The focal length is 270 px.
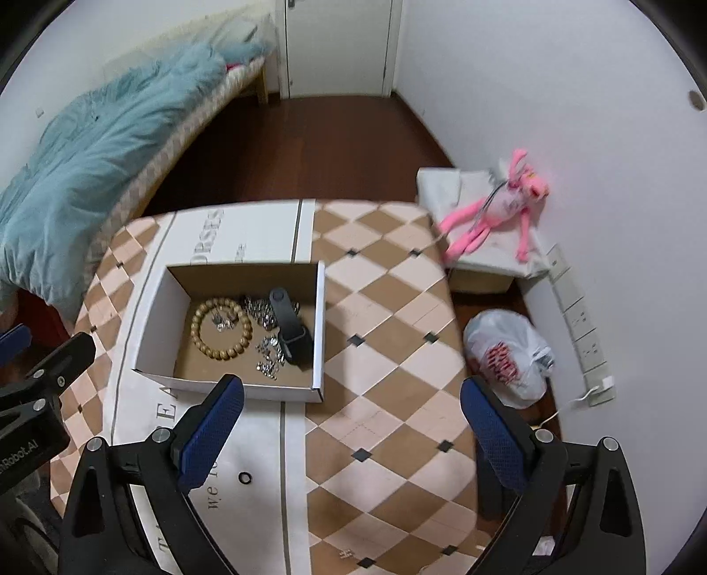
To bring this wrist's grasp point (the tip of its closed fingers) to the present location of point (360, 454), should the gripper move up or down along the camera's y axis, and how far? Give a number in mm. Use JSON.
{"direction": "down", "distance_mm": 108}

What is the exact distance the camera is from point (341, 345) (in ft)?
0.936

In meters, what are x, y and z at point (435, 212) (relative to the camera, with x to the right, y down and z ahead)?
(0.255, -0.269, 0.769)

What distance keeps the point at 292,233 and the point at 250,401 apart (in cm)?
22.7

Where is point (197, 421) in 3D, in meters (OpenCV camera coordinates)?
(-0.049, 0.039, 0.071)

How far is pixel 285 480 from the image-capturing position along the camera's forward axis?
212 millimetres

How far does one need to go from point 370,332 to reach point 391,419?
0.315 feet

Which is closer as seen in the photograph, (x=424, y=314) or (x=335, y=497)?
(x=335, y=497)

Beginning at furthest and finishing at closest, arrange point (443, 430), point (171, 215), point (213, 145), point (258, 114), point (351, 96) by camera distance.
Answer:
1. point (351, 96)
2. point (258, 114)
3. point (213, 145)
4. point (171, 215)
5. point (443, 430)

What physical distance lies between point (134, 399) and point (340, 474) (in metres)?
0.252

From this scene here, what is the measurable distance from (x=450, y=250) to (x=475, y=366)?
313mm

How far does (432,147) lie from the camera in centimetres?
131.9

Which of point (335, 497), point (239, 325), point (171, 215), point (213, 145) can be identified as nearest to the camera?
point (335, 497)

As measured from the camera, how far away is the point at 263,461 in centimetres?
21.9

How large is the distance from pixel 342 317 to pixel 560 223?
0.668 metres

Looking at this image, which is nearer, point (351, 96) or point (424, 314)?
point (424, 314)

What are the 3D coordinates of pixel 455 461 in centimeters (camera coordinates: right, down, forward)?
(10.4, 15.9, 22.4)

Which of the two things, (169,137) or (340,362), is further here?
(169,137)

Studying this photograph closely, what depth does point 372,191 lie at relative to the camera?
1.111m

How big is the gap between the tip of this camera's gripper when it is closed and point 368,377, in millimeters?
146

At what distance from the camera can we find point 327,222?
1.233 ft

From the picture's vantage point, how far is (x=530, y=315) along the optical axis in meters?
0.731

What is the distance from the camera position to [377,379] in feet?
0.880

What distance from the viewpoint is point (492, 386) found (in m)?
0.618

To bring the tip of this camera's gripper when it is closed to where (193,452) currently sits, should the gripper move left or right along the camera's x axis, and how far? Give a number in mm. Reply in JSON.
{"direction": "left", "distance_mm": 48}

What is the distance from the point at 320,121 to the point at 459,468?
73.50 inches

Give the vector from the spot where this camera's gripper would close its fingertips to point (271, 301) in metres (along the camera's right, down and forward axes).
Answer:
(-0.075, -0.036, 0.116)
